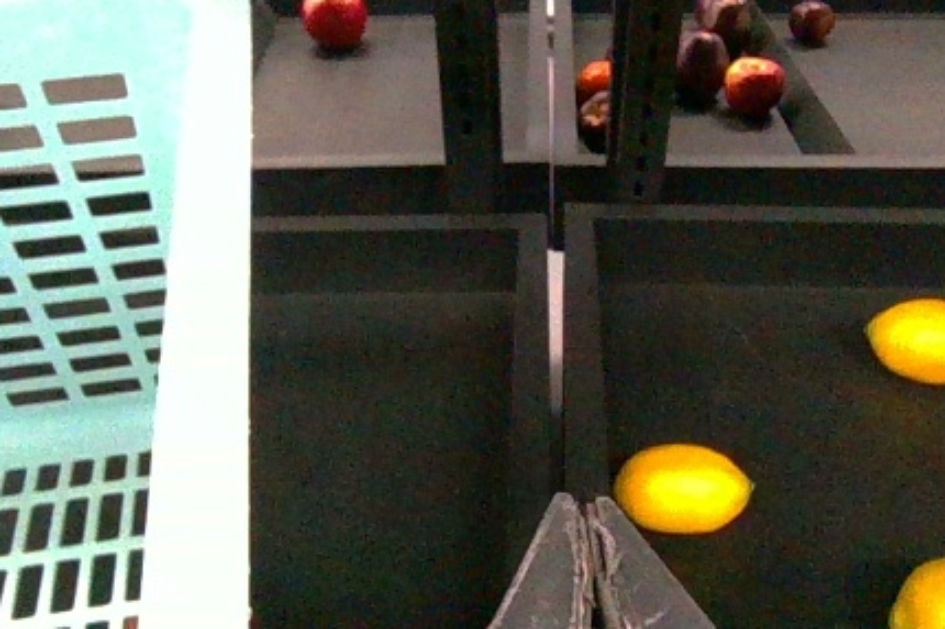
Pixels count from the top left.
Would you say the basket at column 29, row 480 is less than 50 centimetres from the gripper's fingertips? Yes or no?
yes
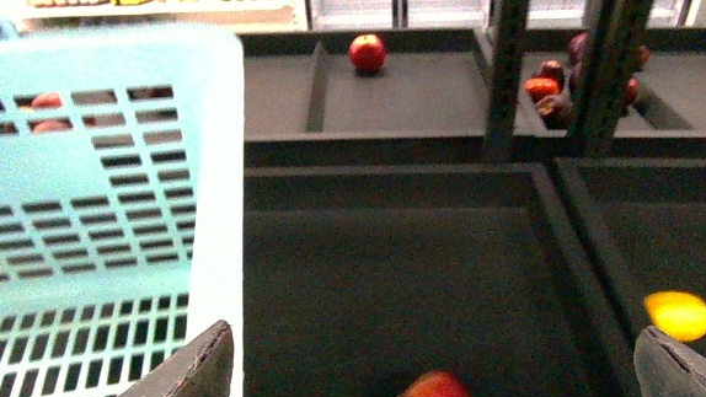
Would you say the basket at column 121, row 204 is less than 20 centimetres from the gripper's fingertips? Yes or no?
no
